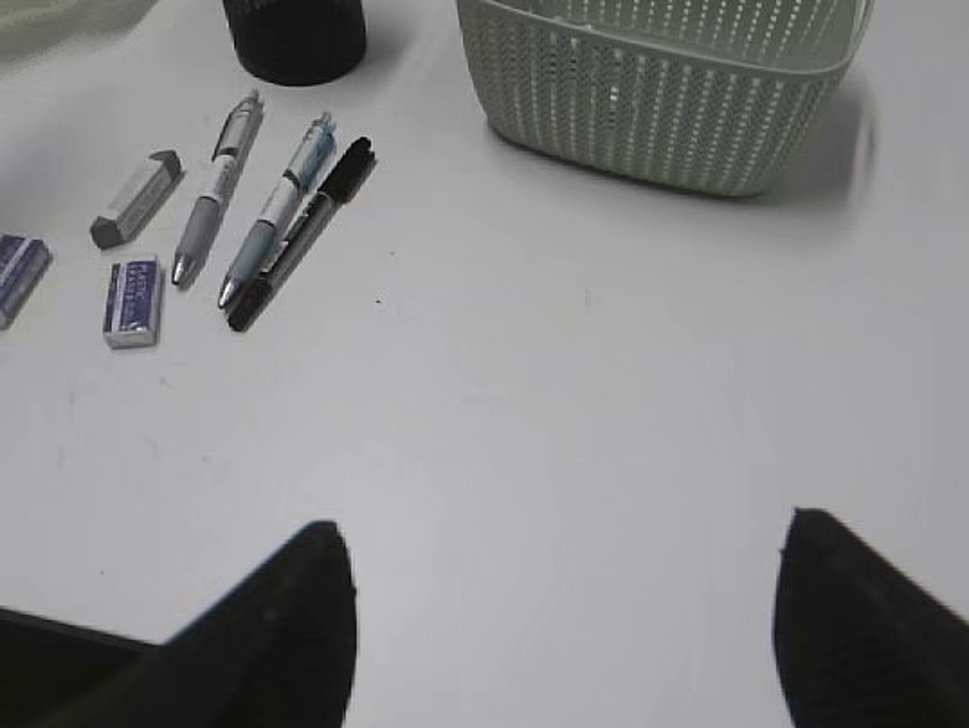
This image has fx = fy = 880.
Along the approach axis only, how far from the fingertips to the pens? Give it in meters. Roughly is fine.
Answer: about 0.36 m
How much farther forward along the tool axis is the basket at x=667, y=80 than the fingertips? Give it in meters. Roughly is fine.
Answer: about 0.35 m
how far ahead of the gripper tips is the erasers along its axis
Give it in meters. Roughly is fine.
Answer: about 0.30 m
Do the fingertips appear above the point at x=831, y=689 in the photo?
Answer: yes
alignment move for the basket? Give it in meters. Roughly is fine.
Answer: right 0.05 m / up 0.04 m
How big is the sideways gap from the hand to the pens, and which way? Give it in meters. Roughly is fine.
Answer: left 0.14 m
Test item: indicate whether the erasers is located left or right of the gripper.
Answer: left
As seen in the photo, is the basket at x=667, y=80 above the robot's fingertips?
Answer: yes
